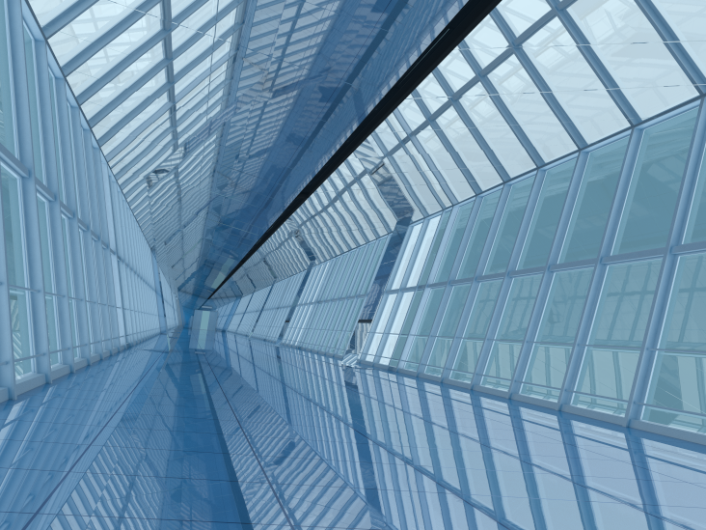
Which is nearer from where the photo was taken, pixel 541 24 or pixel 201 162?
pixel 541 24

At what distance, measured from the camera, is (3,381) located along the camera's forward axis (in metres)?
7.66

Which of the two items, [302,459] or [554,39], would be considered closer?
[302,459]

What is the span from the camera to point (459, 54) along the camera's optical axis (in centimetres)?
813

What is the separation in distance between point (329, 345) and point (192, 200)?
12.3 m

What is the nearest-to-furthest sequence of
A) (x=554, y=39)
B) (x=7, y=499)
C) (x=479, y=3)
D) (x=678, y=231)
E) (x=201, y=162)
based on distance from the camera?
(x=7, y=499), (x=479, y=3), (x=554, y=39), (x=678, y=231), (x=201, y=162)

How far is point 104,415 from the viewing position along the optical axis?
279 inches

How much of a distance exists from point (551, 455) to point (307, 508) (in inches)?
137

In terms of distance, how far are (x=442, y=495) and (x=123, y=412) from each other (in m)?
3.53

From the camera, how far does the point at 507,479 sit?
5619mm

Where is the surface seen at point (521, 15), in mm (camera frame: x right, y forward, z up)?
(1521, 7046, 2196)

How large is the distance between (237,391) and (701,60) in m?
6.95

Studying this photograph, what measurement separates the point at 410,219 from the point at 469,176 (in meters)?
6.19

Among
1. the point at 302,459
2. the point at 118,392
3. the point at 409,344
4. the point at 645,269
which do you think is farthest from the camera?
the point at 645,269

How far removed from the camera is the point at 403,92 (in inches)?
395

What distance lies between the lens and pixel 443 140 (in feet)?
42.5

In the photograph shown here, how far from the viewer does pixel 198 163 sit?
17900 millimetres

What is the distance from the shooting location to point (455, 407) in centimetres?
1147

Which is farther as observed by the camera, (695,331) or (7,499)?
(695,331)

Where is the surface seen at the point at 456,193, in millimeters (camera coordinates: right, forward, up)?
(2569, 20406, 1745)

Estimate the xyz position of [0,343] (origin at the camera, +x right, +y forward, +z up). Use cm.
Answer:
(-307, 766, -63)

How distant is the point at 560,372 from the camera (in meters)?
33.8

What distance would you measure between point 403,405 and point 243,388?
2128mm
